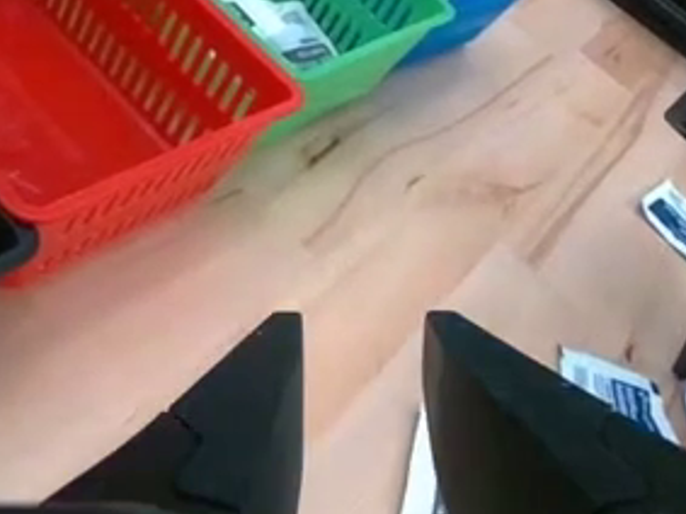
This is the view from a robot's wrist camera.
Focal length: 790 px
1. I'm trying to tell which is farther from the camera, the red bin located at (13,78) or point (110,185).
red bin located at (13,78)
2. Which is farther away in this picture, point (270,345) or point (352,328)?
point (352,328)
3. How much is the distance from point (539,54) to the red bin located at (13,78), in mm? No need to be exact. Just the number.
322
